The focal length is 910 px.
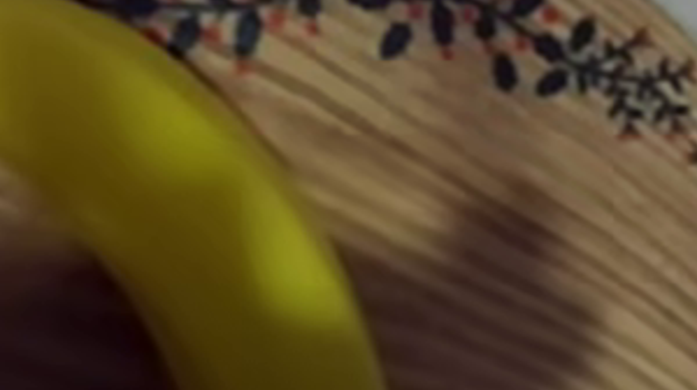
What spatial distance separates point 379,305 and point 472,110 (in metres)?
0.040

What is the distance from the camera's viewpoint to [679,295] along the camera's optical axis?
183 mm

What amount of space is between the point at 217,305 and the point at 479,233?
0.209 feet

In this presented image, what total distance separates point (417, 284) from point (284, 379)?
0.047m

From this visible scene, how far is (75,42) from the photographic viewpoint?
0.387ft

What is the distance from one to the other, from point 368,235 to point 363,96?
0.083ft

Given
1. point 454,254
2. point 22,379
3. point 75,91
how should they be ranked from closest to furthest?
point 75,91 → point 22,379 → point 454,254

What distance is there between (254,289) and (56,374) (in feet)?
0.161

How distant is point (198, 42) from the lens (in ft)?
0.497

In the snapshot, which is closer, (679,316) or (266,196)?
(266,196)

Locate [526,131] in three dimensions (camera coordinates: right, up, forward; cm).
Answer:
(3.4, 1.2, 17.0)

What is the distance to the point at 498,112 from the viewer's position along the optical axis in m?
0.169

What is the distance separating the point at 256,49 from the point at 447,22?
0.036 metres

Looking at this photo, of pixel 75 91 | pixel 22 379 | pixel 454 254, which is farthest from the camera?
pixel 454 254

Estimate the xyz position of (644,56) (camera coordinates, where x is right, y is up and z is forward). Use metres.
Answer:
(0.060, 0.029, 0.175)

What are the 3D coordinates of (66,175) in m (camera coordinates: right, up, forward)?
(-0.039, 0.003, 0.120)

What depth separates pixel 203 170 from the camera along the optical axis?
0.121 meters

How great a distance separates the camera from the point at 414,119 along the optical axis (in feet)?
0.540

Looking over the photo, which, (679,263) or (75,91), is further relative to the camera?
(679,263)

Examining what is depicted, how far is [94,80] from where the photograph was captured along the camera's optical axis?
0.118m

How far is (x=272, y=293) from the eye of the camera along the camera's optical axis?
0.410 ft

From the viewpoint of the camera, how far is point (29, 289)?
147mm

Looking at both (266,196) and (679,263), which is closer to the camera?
(266,196)
